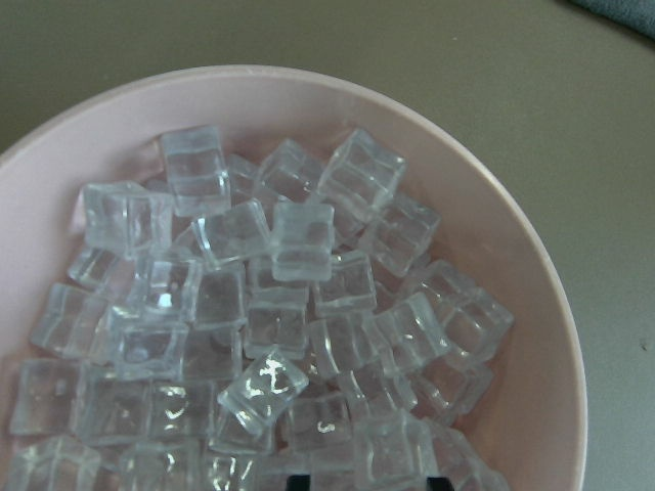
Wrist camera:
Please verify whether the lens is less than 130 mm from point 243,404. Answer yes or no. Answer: no
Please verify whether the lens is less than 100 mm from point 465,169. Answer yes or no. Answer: no
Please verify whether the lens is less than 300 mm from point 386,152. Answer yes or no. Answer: yes
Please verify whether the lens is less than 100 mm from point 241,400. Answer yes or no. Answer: no
